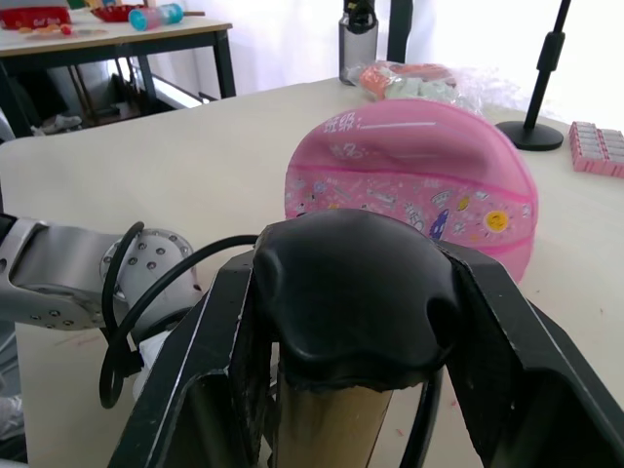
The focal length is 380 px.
Of the surface at <597, 312> and the surface at <616, 188>, the shallower in depth is the surface at <597, 312>.
The Euclidean distance from the surface at <526, 237> to the surface at <150, 19> measures 148.6 cm.
The surface at <150, 19> is at a depth of 130.8 cm.
Between the surface at <302, 314> and the surface at <344, 182>, the more distant from the lens is the surface at <344, 182>.
